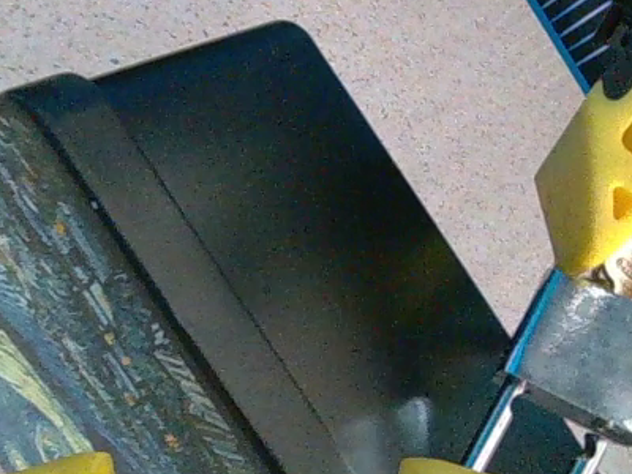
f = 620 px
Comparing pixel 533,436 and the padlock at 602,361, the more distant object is pixel 533,436.
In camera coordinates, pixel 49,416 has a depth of 170 millimeters.
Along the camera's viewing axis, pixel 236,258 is 125 millimeters out.
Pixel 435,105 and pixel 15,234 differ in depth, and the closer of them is pixel 15,234.
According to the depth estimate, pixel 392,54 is 502 millimeters from the camera.
